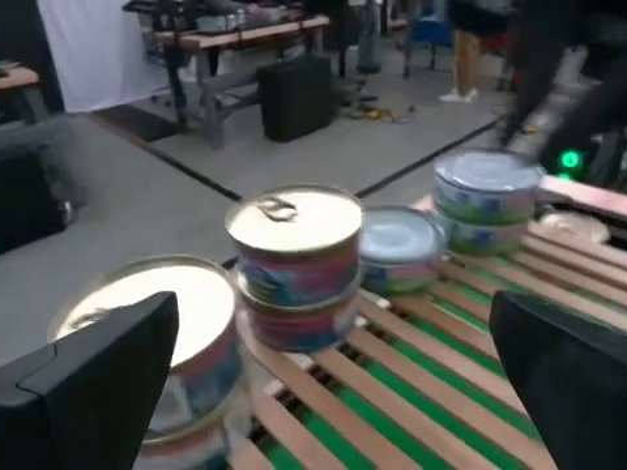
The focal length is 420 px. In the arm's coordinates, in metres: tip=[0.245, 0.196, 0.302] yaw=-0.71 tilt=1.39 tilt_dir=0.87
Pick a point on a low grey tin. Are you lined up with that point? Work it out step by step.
Low grey tin: at (401, 248)
Spot straight below the gripper: below the picture
Error right in the picture: about 0.058 m
Error up in the picture: about 0.190 m
Picture right, in the arm's axes = (cos(yaw), sin(yaw)) = (cos(-0.71), sin(-0.71)) = (0.758, -0.652)
Picture up, in the arm's axes = (-sin(yaw), cos(yaw)) = (0.652, 0.758)
Move = error right * picture right + error up * picture up = 0.058 * (0.758, -0.652) + 0.190 * (0.652, 0.758) = (0.168, 0.106) m
New position = tip + move = (0.245, 0.196) + (0.168, 0.106) = (0.413, 0.302) m
Length of the move = sqrt(0.168^2 + 0.106^2) = 0.199 m
Lined up (within 0.02 m)? 0.199 >= 0.02, so no
